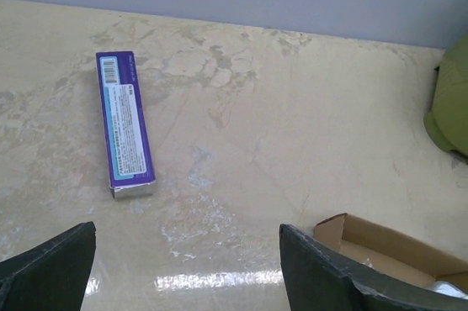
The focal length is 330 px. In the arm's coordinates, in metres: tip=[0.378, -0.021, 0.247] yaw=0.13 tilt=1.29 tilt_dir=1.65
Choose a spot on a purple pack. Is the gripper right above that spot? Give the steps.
Purple pack: at (132, 177)
Spot straight below the gripper: (153, 290)
Error right in the picture ≈ -0.032 m
Error up in the picture ≈ 0.112 m
Picture right, in the arm's axes = (cos(yaw), sin(yaw)) = (cos(0.13), sin(0.13)) = (0.992, 0.130)
Picture up, in the arm's axes = (-sin(yaw), cos(yaw)) = (-0.130, 0.992)
Move = error right * picture right + error up * picture up = -0.032 * (0.992, 0.130) + 0.112 * (-0.130, 0.992) = (-0.046, 0.107) m
Target = tip + move = (0.378, -0.021) + (-0.046, 0.107) = (0.332, 0.086) m
Length of the move = sqrt((-0.046)^2 + 0.107^2) = 0.116 m
Lined up (within 0.02 m)? 0.116 >= 0.02, so no
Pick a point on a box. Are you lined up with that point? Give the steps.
Box: at (379, 247)
Spot straight below the gripper: (153, 290)
Error right in the picture ≈ 0.277 m
Error up in the picture ≈ 0.054 m
Picture right, in the arm's axes = (cos(yaw), sin(yaw)) = (cos(0.13), sin(0.13)) = (0.992, 0.130)
Picture up, in the arm's axes = (-sin(yaw), cos(yaw)) = (-0.130, 0.992)
Move = error right * picture right + error up * picture up = 0.277 * (0.992, 0.130) + 0.054 * (-0.130, 0.992) = (0.268, 0.090) m
Target = tip + move = (0.378, -0.021) + (0.268, 0.090) = (0.646, 0.069) m
Length of the move = sqrt(0.268^2 + 0.090^2) = 0.283 m
Lined up (within 0.02 m)? 0.283 >= 0.02, so no
